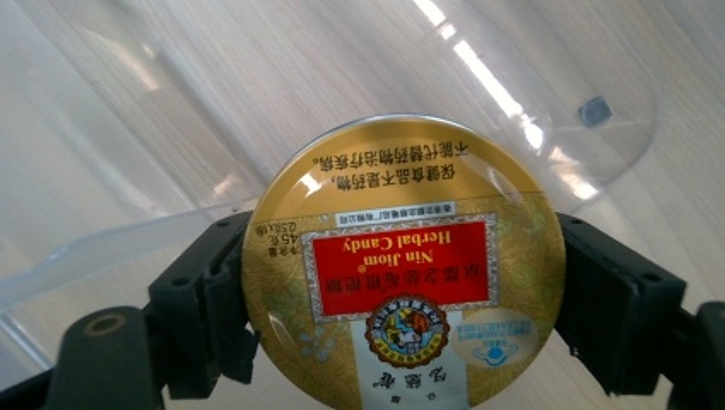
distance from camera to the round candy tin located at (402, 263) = 7.2 cm
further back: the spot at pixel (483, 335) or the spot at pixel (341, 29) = The spot at pixel (341, 29)
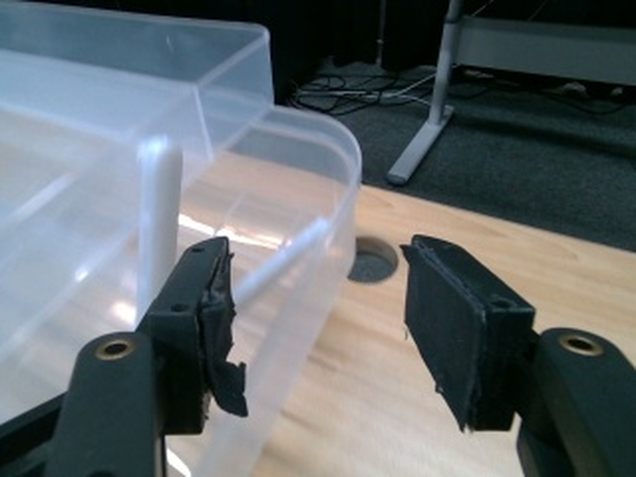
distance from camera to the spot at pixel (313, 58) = 192.2 cm
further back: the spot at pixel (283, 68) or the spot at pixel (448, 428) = The spot at pixel (283, 68)
